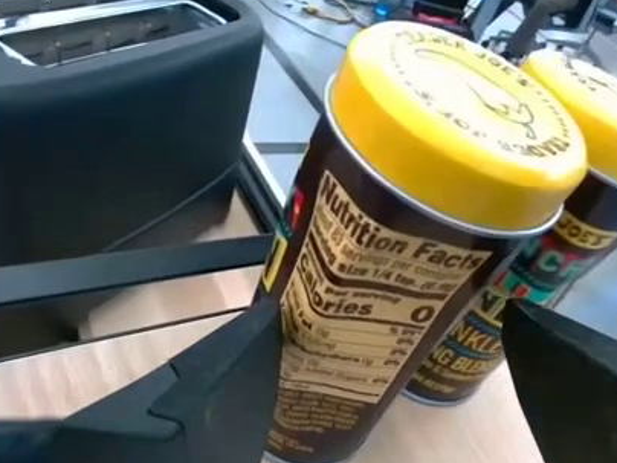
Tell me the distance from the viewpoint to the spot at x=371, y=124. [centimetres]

The camera sees the spot at x=371, y=124 at a depth of 7.3 centimetres.

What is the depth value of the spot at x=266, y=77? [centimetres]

From the lens, the spot at x=266, y=77 is about 234.4 centimetres away.

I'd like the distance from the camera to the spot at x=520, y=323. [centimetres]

Looking through the camera, the spot at x=520, y=323 is about 9.3 centimetres away.

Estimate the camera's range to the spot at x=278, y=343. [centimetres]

The estimated depth of the spot at x=278, y=343 from the camera is 10.2 centimetres.

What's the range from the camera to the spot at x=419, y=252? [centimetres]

The camera's distance to the spot at x=419, y=252 comes out to 8.2 centimetres.

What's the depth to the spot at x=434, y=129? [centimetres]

From where the picture was taken, the spot at x=434, y=129 is about 6.9 centimetres away.

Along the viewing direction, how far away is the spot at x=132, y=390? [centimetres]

The range from the camera to the spot at x=132, y=390 is 6.7 centimetres.

